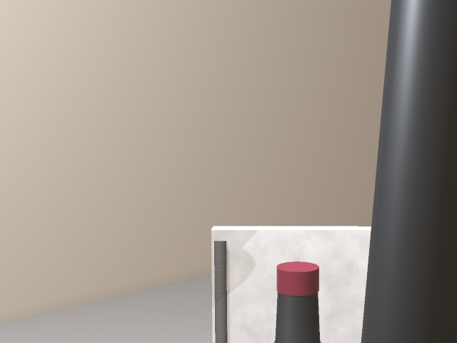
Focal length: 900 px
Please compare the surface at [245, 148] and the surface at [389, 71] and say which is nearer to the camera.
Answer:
The surface at [389, 71] is in front.
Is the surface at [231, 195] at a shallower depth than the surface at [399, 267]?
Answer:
nope
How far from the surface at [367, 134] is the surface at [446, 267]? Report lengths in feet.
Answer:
Straight line: 17.7ft.
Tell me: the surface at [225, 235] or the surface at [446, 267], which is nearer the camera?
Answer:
The surface at [446, 267], it seems.
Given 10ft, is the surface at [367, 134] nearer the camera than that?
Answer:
nope
